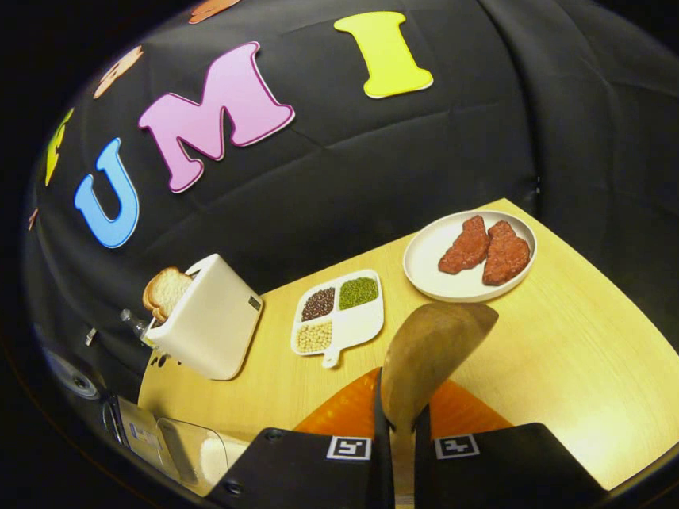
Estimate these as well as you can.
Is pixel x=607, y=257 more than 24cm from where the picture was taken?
Yes.
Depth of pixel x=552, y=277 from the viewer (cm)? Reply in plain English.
About 24cm from the camera.
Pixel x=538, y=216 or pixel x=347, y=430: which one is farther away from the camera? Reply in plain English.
Pixel x=538, y=216, it's more distant.
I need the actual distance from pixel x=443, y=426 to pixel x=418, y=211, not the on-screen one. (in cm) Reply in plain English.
Estimated: 60cm.
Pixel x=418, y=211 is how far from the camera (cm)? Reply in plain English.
The depth is 61cm.
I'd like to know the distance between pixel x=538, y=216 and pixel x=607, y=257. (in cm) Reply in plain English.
approx 29cm
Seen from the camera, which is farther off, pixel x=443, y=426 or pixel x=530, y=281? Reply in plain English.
Pixel x=530, y=281 sits farther back.
